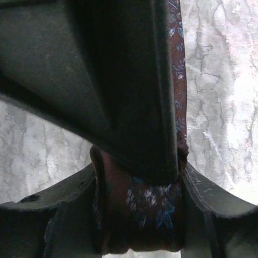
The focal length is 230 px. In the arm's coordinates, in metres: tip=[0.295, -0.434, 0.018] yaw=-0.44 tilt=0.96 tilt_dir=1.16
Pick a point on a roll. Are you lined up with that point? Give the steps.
Roll: at (141, 207)
Spot straight below the gripper: (144, 157)
Gap right in the image ≈ 0.003 m
Gap up in the image ≈ -0.022 m
Image right, in the arm's axes = (cos(yaw), sin(yaw)) = (cos(-0.44), sin(-0.44)) = (0.905, -0.426)
Image up, in the arm's axes = (-sin(yaw), cos(yaw)) = (0.426, 0.905)
Move = gap right × image right + gap up × image up = 0.003 × (0.905, -0.426) + (-0.022) × (0.426, 0.905) = (-0.007, -0.021) m
New position = tip + move = (0.295, -0.434) + (-0.007, -0.021) = (0.288, -0.455) m
Length of the move = √((-0.007)² + (-0.021)²) = 0.022 m
Lined up (within 0.02 m)? 0.022 ≥ 0.02, so no
